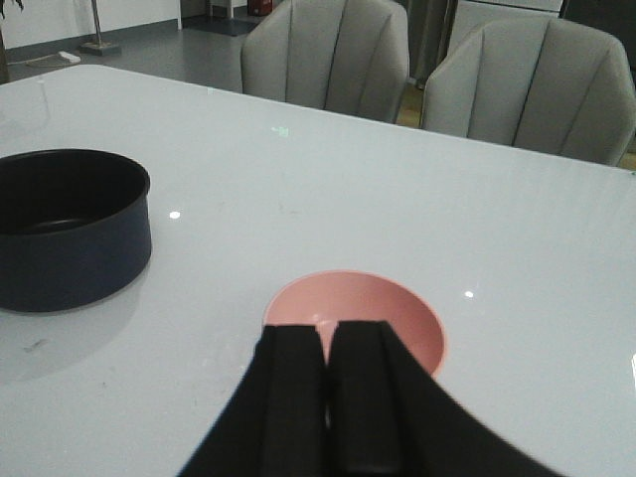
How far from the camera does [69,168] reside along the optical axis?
0.512 m

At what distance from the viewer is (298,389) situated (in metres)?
0.090

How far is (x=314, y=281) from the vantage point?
0.404 meters

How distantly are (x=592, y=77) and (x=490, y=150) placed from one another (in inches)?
19.65

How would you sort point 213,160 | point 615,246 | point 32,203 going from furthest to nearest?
point 213,160 → point 615,246 → point 32,203

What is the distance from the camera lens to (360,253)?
21.09 inches

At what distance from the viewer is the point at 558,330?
45.6cm

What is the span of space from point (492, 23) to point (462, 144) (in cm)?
53.8

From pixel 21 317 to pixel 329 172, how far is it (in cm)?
42.6

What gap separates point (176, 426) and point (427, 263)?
1.002 ft

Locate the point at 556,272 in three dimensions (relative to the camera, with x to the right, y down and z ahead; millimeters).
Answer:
(261, 50, 535)

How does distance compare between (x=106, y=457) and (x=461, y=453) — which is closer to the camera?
(x=461, y=453)

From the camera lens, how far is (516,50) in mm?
1203

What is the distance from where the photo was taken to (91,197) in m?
0.533

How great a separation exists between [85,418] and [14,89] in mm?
787

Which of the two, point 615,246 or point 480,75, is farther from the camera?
point 480,75

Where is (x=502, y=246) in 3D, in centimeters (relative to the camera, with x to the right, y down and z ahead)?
(21.8, 2.4, 57.2)

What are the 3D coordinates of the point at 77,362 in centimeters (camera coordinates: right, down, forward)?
(-18.4, 10.4, 38.0)

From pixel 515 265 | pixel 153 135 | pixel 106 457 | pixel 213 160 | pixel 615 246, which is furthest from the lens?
pixel 153 135

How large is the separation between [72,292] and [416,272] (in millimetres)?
327

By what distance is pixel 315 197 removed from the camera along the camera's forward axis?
0.642 m

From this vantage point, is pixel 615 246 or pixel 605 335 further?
pixel 615 246

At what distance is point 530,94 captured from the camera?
1.217m
